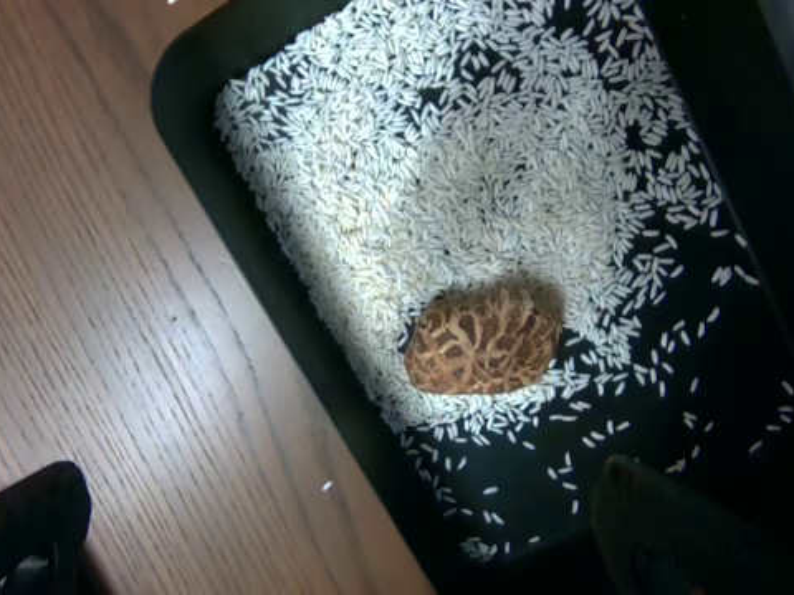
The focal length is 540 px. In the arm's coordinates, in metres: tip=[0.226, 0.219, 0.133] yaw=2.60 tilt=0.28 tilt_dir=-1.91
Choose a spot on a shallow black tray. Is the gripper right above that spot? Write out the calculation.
Shallow black tray: at (791, 490)
Where the gripper would land: (357, 319)
Error right in the picture ≈ 0.183 m
Error up in the picture ≈ -0.068 m
Picture right, in the arm's axes = (cos(yaw), sin(yaw)) = (cos(2.60), sin(2.60)) = (-0.857, 0.516)
Picture up, in the arm's axes = (-sin(yaw), cos(yaw)) = (-0.516, -0.857)
Move = error right * picture right + error up * picture up = 0.183 * (-0.857, 0.516) + (-0.068) * (-0.516, -0.857) = (-0.122, 0.153) m
New position = tip + move = (0.226, 0.219) + (-0.122, 0.153) = (0.104, 0.372) m
Length of the move = sqrt((-0.122)^2 + 0.153^2) = 0.196 m
Lined up (within 0.02 m)? 0.196 >= 0.02, so no
